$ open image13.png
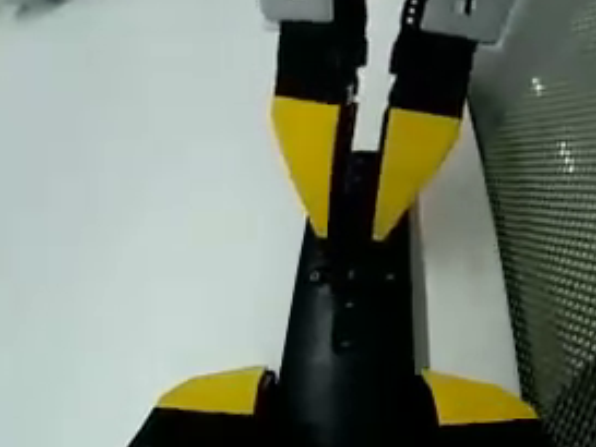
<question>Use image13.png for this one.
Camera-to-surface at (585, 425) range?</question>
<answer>approx. 13.9 cm</answer>
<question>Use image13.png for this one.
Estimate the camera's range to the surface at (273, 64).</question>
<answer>approx. 29.2 cm</answer>
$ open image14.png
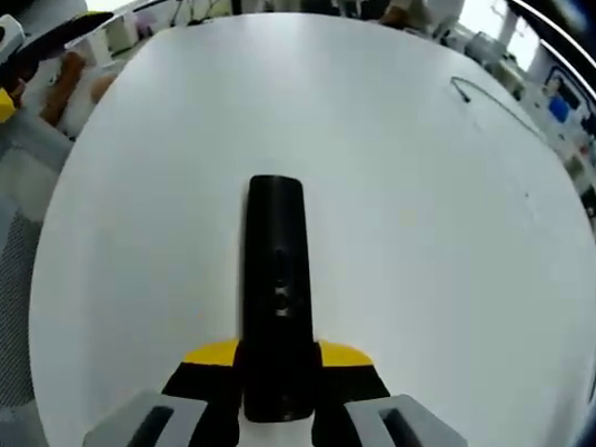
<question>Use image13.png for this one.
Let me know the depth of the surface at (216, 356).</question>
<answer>approx. 14.8 cm</answer>
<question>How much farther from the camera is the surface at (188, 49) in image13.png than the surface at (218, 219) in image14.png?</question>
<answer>16.2 cm</answer>
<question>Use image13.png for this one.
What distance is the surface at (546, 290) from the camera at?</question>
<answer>approx. 17.7 cm</answer>
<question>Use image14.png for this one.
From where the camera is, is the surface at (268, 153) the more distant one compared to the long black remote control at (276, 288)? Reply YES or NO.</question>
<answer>YES</answer>
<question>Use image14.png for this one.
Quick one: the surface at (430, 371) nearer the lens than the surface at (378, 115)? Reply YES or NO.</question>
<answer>YES</answer>
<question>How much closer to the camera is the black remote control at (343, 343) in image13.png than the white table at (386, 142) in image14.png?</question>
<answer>9.0 cm</answer>
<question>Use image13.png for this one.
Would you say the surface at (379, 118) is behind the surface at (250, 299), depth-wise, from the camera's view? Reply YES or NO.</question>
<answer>YES</answer>
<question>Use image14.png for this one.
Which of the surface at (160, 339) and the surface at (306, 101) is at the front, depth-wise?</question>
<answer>the surface at (160, 339)</answer>
